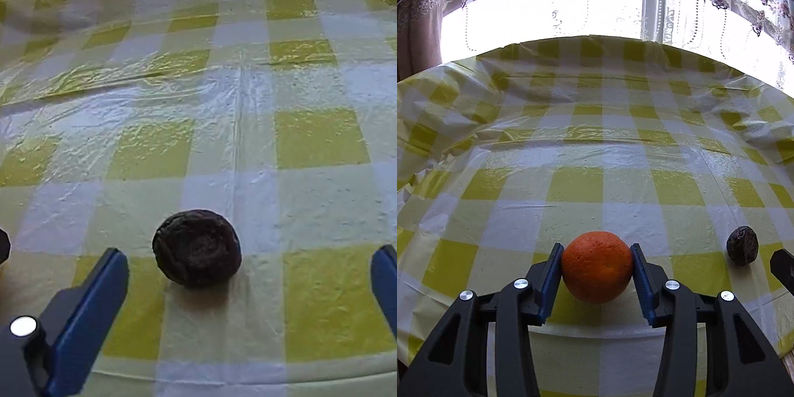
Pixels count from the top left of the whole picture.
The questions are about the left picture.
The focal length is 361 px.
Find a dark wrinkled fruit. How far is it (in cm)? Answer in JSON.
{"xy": [197, 250], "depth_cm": 15.6}
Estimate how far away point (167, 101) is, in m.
0.278
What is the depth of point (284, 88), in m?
0.273
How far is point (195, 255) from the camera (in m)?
0.155
